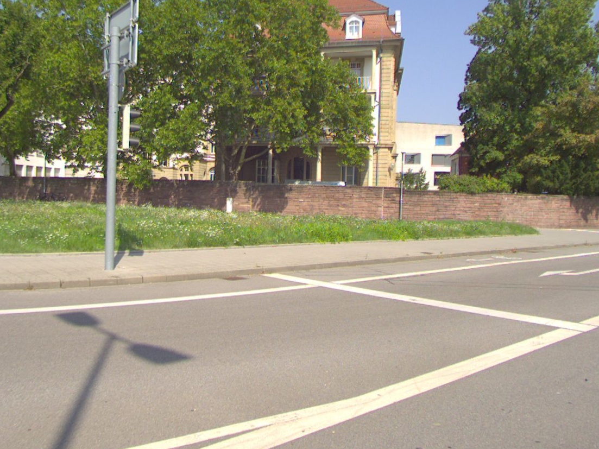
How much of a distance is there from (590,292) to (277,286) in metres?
5.69

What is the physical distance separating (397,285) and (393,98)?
41.9 metres

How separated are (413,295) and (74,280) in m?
5.83

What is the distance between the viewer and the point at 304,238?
57.4 ft

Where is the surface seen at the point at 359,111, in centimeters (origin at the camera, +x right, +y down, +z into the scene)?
(439, -818, 4134)

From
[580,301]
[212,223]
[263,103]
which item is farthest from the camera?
[263,103]

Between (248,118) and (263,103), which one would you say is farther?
(248,118)

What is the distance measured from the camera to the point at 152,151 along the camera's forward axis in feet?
148

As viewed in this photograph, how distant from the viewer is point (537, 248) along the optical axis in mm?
21944

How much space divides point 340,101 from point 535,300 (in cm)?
2871

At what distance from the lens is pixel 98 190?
4209 centimetres

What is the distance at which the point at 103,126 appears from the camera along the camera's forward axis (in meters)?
38.5

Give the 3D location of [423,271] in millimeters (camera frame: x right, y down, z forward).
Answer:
(2809, 1033, 13234)

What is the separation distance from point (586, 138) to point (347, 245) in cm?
3310

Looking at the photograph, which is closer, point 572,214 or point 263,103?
point 263,103

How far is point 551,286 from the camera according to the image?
1146cm

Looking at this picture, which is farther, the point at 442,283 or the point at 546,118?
the point at 546,118

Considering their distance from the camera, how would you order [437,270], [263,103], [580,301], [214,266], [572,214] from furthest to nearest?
[572,214]
[263,103]
[437,270]
[214,266]
[580,301]

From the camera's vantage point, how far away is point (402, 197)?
38.3 metres

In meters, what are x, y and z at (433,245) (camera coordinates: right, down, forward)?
(4.47, 0.66, 19.50)

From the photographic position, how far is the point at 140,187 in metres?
38.3

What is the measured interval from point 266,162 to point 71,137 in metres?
17.5

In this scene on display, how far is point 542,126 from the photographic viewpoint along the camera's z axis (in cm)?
4476
